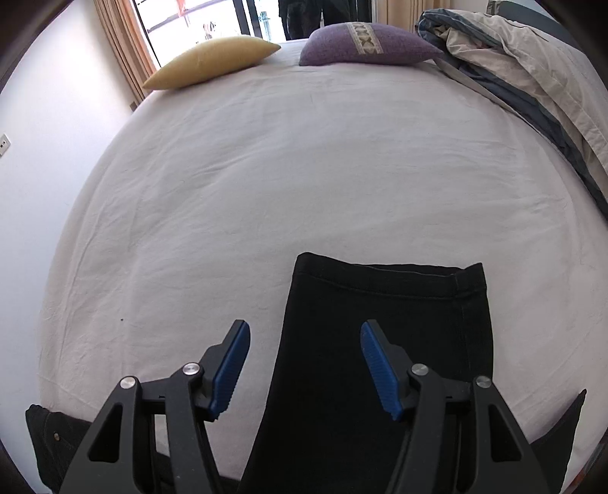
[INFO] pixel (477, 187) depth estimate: 206 mm
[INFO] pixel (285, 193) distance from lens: 215 mm
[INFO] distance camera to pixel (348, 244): 185 mm
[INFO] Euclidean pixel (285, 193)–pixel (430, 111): 298 mm
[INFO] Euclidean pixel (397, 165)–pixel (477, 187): 102 mm
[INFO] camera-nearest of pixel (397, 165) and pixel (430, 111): Pixel (397, 165)
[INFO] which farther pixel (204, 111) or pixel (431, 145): Pixel (204, 111)
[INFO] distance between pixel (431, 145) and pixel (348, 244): 195 mm
